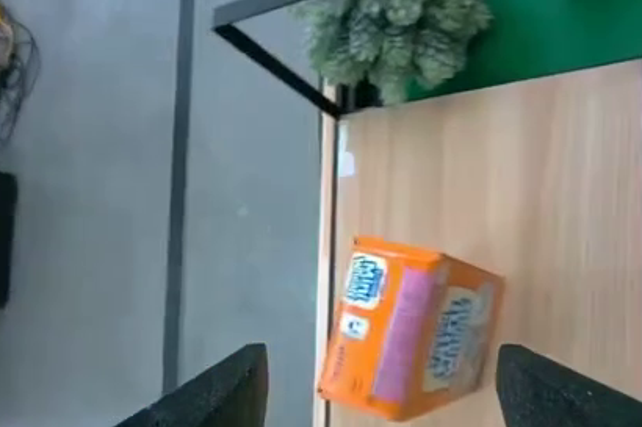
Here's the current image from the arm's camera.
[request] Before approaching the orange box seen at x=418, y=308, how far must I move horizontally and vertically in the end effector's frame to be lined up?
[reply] Move the gripper 22 mm right and 27 mm down.
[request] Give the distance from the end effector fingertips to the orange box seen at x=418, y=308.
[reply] Close to 98 mm.
